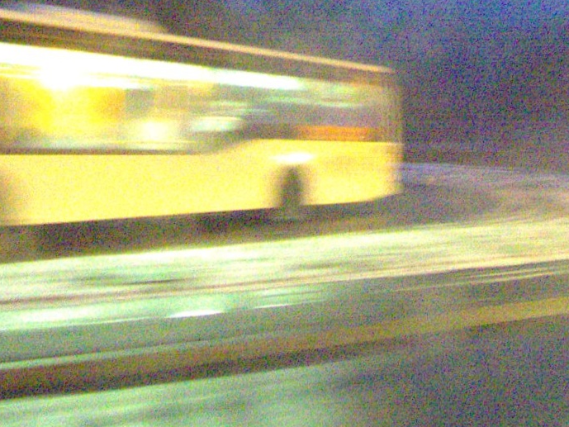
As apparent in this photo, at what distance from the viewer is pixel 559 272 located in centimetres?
769

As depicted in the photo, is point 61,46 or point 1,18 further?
point 61,46

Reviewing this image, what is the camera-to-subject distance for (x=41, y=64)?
35.4 feet

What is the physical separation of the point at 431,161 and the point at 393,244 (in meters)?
22.1

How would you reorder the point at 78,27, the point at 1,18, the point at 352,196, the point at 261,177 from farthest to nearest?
the point at 352,196 > the point at 261,177 > the point at 78,27 > the point at 1,18

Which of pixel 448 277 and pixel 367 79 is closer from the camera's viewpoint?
pixel 448 277

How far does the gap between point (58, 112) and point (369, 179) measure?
23.8ft

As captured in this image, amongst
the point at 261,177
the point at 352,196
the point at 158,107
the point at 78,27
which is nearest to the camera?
the point at 78,27

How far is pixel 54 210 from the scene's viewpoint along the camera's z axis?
36.2 feet

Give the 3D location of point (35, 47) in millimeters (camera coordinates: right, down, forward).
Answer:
(-3325, -2148, 10900)

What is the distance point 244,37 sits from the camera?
13593 millimetres

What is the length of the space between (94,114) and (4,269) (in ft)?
14.3

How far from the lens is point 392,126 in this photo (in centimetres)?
1648

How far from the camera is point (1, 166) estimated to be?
10.4m

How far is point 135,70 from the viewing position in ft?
39.2

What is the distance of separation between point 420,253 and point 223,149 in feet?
17.4

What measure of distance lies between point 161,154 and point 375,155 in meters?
5.57

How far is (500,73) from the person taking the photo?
5077 cm

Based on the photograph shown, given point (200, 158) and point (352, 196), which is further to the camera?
point (352, 196)

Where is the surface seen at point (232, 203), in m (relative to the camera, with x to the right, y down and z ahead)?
(-0.85, -0.17, 13.51)

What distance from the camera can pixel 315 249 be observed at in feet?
28.4

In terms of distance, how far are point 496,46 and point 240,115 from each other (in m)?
39.5

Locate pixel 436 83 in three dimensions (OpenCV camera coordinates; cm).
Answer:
(779, -635, 4096)
